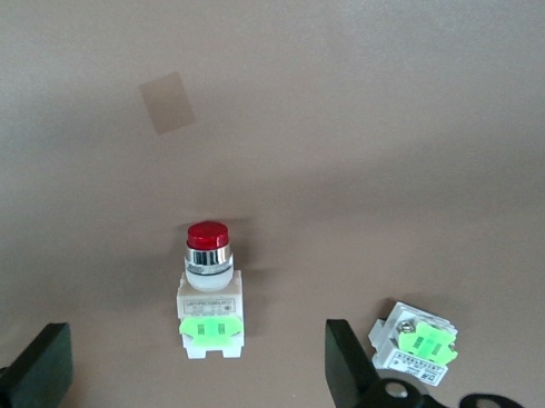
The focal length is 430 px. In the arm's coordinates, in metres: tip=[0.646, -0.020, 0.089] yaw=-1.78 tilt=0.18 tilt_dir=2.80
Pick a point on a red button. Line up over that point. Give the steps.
Red button: at (208, 291)
Going straight down, the gripper lands at: (212, 247)
Error right in the picture ≈ -0.003 m
Error up in the picture ≈ -0.028 m
Picture right, in the arm's axes = (cos(yaw), sin(yaw)) = (cos(-1.78), sin(-1.78)) = (-0.208, -0.978)
Picture up, in the arm's axes = (-sin(yaw), cos(yaw)) = (0.978, -0.208)
Move = error right * picture right + error up * picture up = -0.003 * (-0.208, -0.978) + (-0.028) * (0.978, -0.208) = (-0.027, 0.009) m
New position = tip + move = (0.646, -0.020) + (-0.027, 0.009) = (0.619, -0.011) m
Distance to move = sqrt((-0.027)^2 + 0.009^2) = 0.028 m
Already lined up (within 0.02 m)? 0.028 >= 0.02, so no
